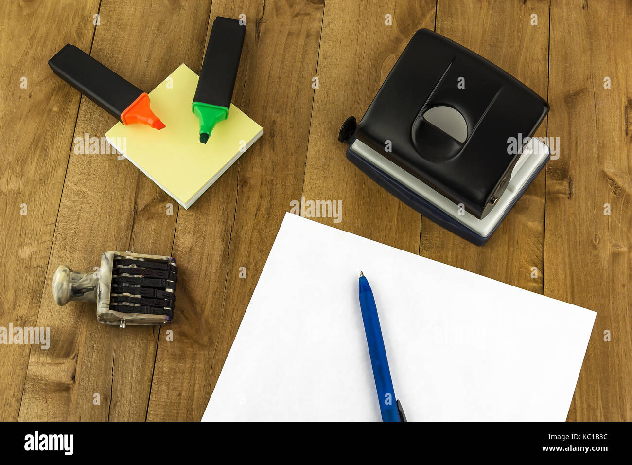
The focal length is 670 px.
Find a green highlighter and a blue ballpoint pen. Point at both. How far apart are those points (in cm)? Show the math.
Green highlighter: at (218, 75), depth ~ 45.6 cm
Blue ballpoint pen: at (378, 355), depth ~ 42.9 cm
Gap in the image plane ~ 21.3 cm
Depth gap = 45.6 - 42.9 = 2.7 cm
Total distance = sqrt(gap in the image plane**2 + depth gap**2) = sqrt(21.3**2 + 2.7**2) = 21.5 cm
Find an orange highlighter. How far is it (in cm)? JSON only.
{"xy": [103, 86], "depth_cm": 46.0}
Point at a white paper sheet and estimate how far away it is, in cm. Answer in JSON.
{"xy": [420, 333], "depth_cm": 44.4}
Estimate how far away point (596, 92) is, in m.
0.479
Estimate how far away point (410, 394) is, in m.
0.435
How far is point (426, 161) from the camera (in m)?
0.408
